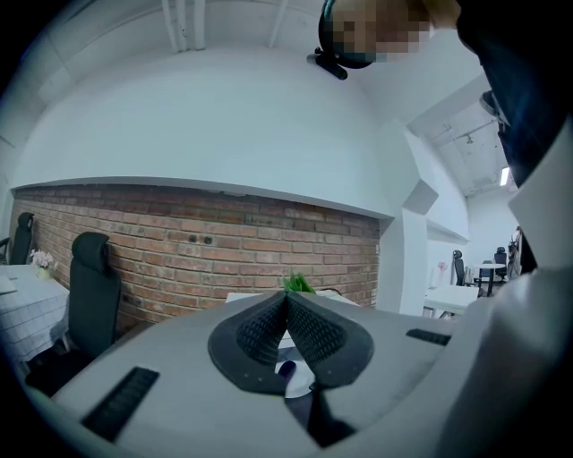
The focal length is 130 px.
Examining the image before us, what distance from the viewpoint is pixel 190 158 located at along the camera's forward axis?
449mm

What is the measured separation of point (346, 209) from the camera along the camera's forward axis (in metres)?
0.702

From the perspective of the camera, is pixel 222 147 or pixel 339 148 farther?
pixel 339 148

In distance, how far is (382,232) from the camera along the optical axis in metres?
0.844

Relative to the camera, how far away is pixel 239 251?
59.2 centimetres

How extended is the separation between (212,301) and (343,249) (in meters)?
0.738

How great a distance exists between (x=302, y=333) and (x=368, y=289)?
94.5cm

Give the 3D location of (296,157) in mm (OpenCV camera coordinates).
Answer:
(47, -327, 590)

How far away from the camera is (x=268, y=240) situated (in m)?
0.638

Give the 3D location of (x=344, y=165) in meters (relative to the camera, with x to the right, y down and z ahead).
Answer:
(0.319, -0.347, 0.677)

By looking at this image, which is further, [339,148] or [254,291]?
[339,148]

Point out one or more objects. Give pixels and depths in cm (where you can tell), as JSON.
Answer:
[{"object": "brick wall", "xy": [205, 250], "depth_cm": 54.7}, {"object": "black chair", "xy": [89, 295]}]

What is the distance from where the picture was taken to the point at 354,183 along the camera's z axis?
0.678 m

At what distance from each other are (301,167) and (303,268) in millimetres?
495

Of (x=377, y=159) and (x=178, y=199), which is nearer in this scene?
(x=178, y=199)

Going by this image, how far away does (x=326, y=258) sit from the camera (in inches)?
28.18

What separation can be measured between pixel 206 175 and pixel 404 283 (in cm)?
118.1

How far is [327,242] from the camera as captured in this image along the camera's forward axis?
731mm
